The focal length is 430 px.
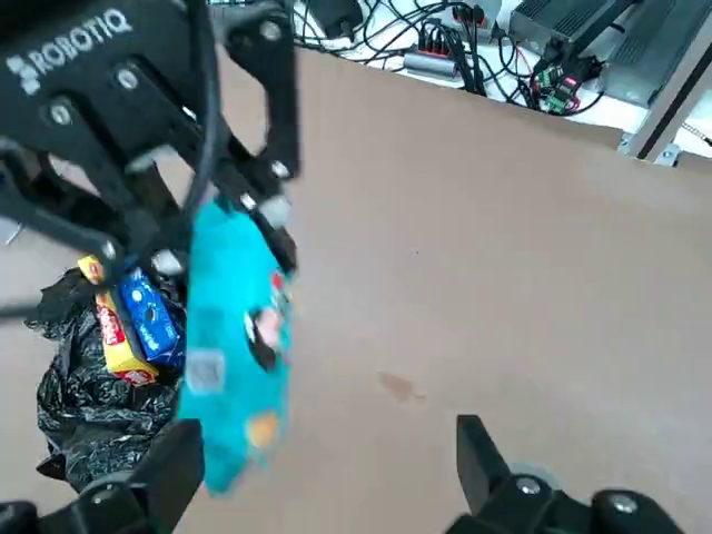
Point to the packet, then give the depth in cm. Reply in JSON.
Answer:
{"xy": [235, 346], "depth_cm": 17.1}

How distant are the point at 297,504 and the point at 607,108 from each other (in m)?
0.733

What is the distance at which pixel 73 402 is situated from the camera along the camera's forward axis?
0.659m

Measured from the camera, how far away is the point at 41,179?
168 mm

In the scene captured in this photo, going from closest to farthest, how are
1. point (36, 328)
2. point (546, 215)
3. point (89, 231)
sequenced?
point (89, 231), point (546, 215), point (36, 328)

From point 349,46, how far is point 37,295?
0.742 meters

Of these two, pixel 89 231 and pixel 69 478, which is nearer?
pixel 89 231

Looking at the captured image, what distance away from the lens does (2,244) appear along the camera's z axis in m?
0.836

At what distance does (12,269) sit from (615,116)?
1.085m

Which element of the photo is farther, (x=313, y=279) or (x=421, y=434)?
(x=313, y=279)

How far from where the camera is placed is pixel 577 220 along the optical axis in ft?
1.978

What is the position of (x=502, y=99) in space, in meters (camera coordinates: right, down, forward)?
(0.239, -0.281, 0.710)

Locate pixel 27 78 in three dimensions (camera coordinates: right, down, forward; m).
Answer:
(-0.110, -0.063, 0.142)

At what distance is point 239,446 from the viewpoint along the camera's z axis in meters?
0.165

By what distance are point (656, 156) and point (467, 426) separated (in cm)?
63.4

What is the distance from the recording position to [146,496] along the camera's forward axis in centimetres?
10.6

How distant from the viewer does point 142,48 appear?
5.67 inches

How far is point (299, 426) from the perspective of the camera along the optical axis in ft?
1.927
